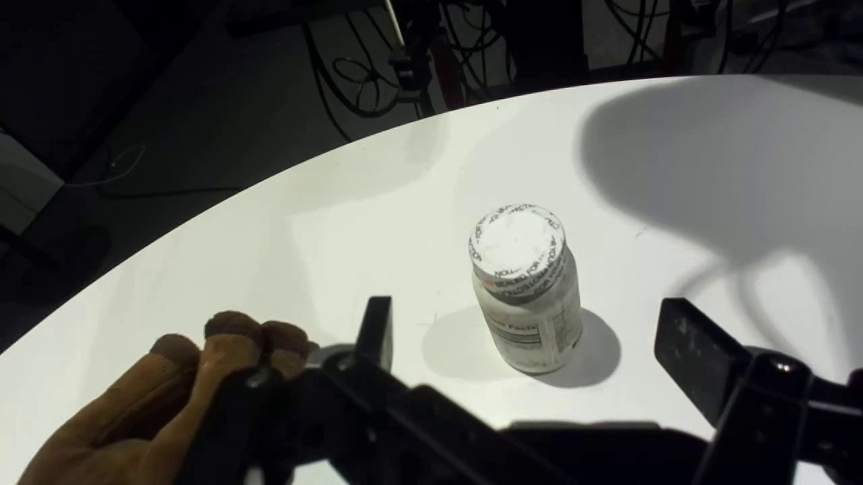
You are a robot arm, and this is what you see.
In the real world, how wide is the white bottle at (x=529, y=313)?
I'd estimate 4.4 cm.
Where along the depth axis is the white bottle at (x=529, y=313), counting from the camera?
20.6 cm.
